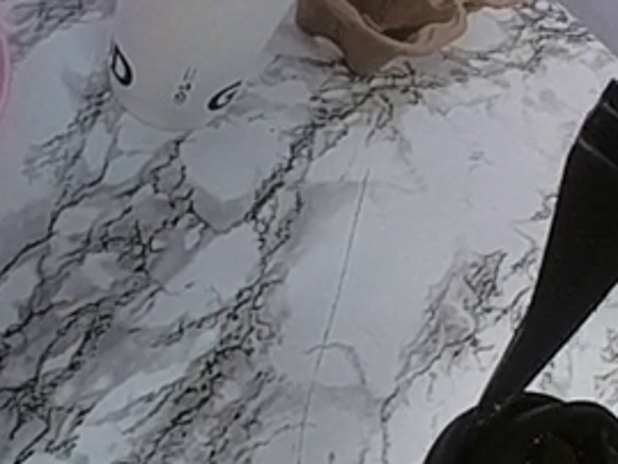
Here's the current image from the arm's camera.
Work out how far point (534, 3) is from the camera's viewpoint. 0.605 meters
How far is point (304, 419) from where the picture was taken? 0.311 meters
Can you tell how much farther the camera is from point (513, 93) than from point (240, 405)? 0.209 meters
I need the actual distance from point (460, 407) to point (513, 93), not the on-screen one. 0.250 meters
I want to know how far point (240, 405) is from point (534, 3). 0.451 meters
How far away does point (460, 407) sit from the point where this was shot? 0.346 meters
How far is point (543, 308) from where the picture was taken? 0.159 meters
Point (230, 281): more than 0.23 meters from the lens or not? (yes/no) yes
